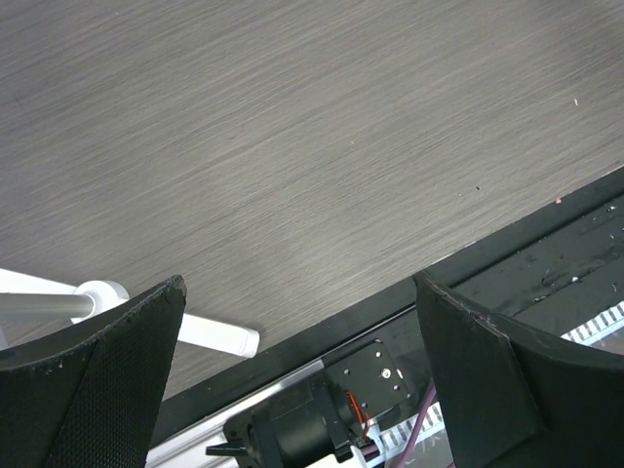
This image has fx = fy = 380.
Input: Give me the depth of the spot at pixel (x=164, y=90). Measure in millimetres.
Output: 484
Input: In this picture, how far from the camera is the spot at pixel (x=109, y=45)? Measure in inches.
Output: 19.5
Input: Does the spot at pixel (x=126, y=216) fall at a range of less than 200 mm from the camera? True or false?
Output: false
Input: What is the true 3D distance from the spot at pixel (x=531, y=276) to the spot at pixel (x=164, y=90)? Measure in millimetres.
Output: 503
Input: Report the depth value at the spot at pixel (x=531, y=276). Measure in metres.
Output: 0.443
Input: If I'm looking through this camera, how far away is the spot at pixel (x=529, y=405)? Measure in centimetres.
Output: 7.5
